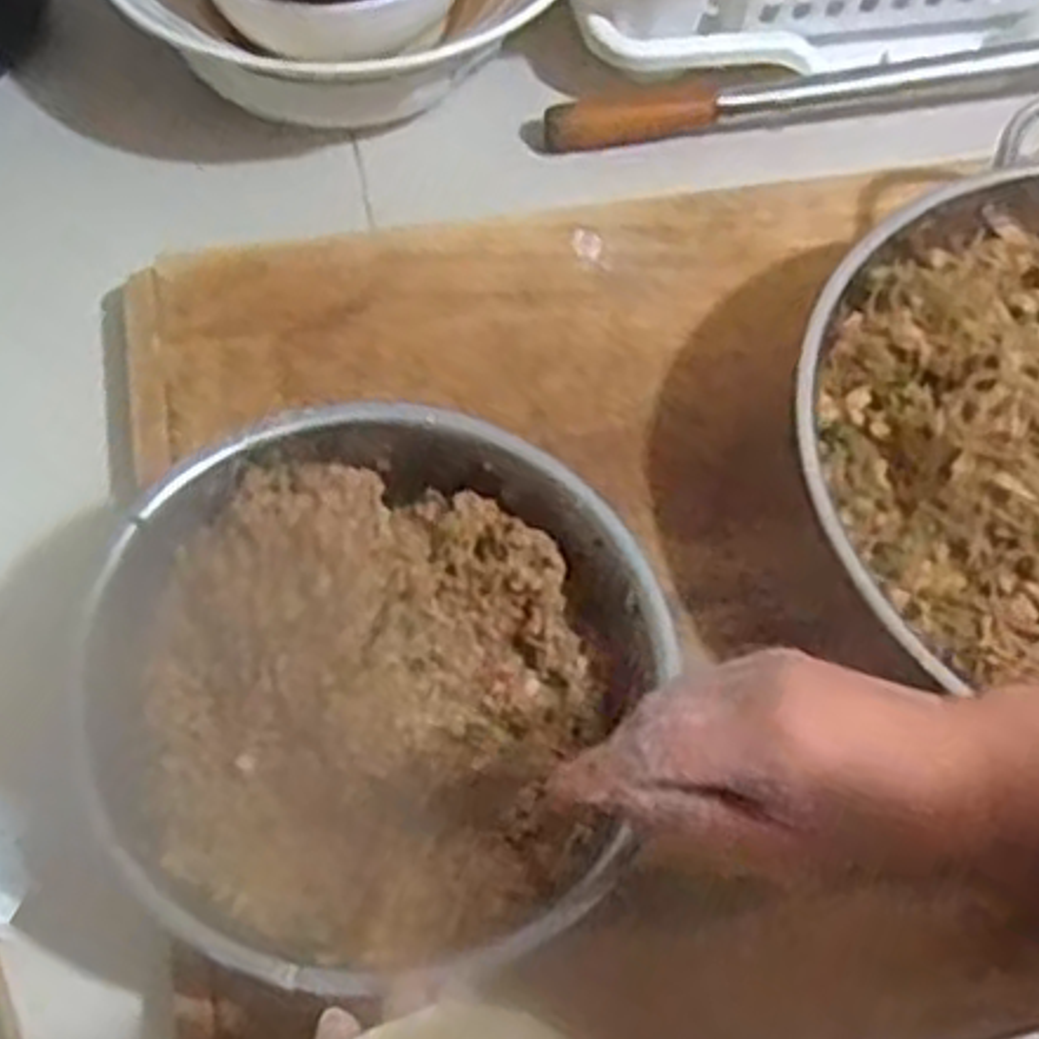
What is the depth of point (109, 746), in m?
0.507
